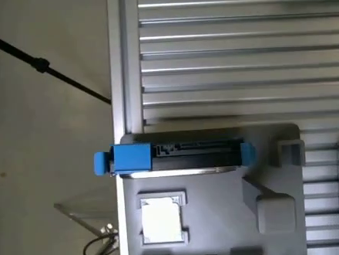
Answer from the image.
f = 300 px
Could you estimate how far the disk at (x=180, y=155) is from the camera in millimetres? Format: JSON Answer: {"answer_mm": 217}
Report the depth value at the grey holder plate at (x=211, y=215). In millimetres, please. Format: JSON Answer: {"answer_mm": 356}
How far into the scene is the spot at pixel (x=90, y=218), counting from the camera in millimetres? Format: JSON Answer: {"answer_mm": 1224}
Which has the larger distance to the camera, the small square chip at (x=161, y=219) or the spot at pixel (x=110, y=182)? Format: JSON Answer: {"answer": "spot at pixel (x=110, y=182)"}
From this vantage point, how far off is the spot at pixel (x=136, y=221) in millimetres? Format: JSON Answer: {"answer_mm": 363}
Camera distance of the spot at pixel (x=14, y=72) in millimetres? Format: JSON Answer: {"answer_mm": 1299}
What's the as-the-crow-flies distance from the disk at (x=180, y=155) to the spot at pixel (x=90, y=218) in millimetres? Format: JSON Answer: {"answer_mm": 1113}
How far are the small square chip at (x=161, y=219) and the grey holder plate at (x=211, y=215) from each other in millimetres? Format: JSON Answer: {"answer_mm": 60}
